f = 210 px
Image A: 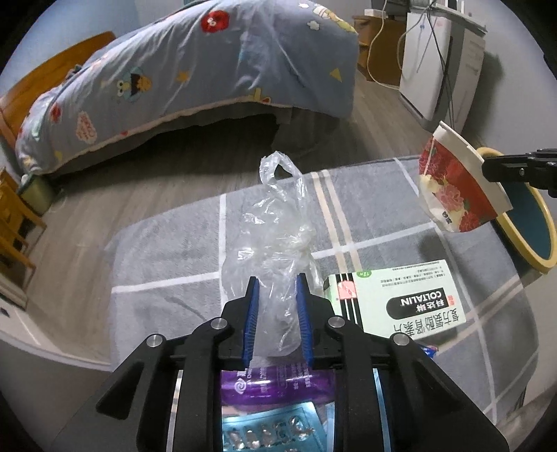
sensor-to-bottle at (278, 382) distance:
123 millimetres.
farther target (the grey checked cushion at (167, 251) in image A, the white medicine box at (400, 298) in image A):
The grey checked cushion.
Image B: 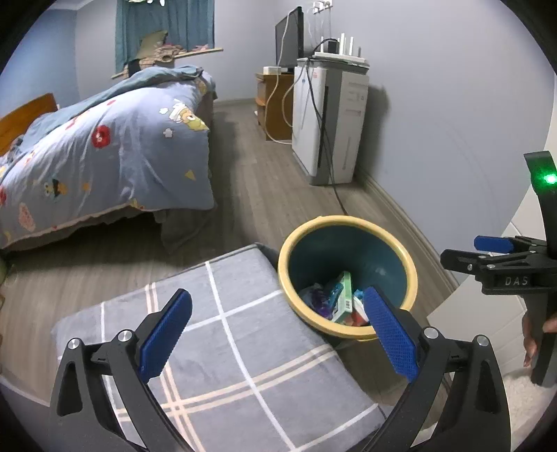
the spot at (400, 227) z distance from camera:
797 millimetres.
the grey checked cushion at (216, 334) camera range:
299 millimetres.
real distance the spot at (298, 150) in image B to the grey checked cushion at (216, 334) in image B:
1061 millimetres.
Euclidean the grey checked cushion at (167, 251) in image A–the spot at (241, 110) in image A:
479 millimetres.
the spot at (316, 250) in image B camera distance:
470 millimetres.
